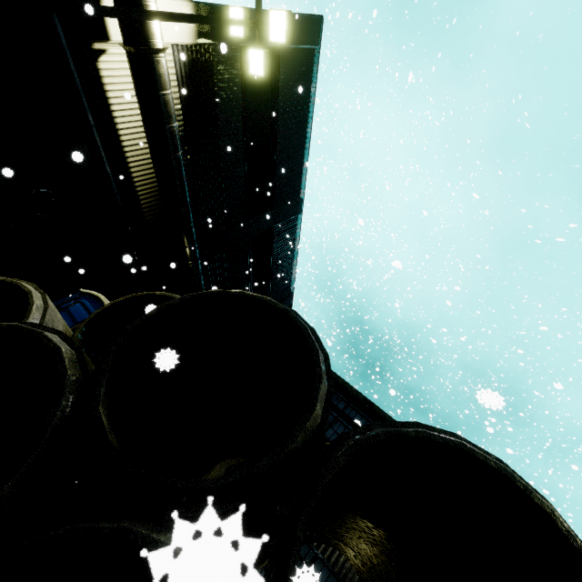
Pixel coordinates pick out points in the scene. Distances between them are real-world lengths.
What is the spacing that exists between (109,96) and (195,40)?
3249 mm

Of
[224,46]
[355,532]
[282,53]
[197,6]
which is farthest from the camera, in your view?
[282,53]

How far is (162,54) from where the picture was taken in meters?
7.67

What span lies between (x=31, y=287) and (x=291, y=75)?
13.2 metres

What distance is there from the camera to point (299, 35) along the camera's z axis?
1179 cm

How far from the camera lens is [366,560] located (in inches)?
193

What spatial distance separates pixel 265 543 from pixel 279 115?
584 inches

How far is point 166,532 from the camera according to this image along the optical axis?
5.69 ft

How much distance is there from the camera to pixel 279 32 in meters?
8.18

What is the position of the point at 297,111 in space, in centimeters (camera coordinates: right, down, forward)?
(33, -866, 1403)

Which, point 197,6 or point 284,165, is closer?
point 197,6

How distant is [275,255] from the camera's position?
61.8ft

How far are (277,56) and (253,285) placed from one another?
11.8 metres

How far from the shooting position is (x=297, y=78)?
13055mm

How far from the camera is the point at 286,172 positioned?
51.3 feet

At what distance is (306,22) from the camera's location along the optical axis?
11719 mm

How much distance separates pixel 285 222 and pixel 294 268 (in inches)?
170

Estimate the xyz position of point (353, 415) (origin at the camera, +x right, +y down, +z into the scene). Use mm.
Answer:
(2102, 4189, 9820)

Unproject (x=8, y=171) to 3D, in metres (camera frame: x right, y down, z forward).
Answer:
(-4.81, -2.04, 4.96)

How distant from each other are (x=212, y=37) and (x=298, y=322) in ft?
36.4

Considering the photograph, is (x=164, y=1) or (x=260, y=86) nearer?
(x=164, y=1)

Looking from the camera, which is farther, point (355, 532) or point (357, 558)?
point (357, 558)

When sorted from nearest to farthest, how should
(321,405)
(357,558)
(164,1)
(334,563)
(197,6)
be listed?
(321,405) → (357,558) → (334,563) → (164,1) → (197,6)
